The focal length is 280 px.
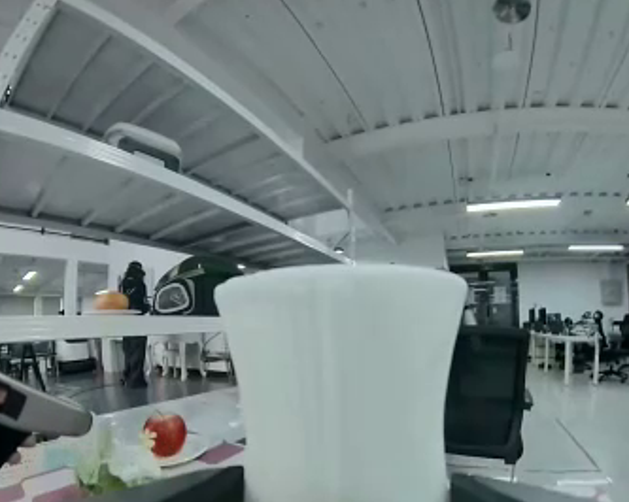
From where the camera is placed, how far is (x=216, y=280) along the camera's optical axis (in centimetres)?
107.8

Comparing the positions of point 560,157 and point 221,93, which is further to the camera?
point 560,157

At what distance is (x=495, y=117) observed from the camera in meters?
2.297

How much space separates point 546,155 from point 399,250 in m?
2.946

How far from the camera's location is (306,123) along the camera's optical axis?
9.078 ft

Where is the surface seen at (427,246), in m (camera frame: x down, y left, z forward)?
(-0.152, -2.036, 5.030)

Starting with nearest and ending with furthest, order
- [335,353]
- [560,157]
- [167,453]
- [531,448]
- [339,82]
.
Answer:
[335,353], [167,453], [531,448], [339,82], [560,157]

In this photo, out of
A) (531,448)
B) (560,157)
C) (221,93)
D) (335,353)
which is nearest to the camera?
(335,353)

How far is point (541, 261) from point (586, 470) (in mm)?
4401

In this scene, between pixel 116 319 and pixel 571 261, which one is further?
pixel 571 261

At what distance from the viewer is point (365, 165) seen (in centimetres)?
342.1

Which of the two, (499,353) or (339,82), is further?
(339,82)

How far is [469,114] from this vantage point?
2387mm

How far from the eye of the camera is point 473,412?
934 millimetres

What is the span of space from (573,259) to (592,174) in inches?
85.43

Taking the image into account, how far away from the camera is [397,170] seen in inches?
137.57

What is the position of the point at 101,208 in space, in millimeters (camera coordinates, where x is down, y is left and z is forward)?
(-191, 758, 949)

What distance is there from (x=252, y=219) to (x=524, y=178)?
3719 millimetres

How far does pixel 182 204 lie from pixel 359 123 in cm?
221.0

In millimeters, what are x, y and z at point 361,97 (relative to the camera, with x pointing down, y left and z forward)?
(-1325, -368, 2417)

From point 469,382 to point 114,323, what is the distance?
1.220m

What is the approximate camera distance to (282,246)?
1.551 metres

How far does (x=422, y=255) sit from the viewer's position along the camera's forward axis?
504.6 cm
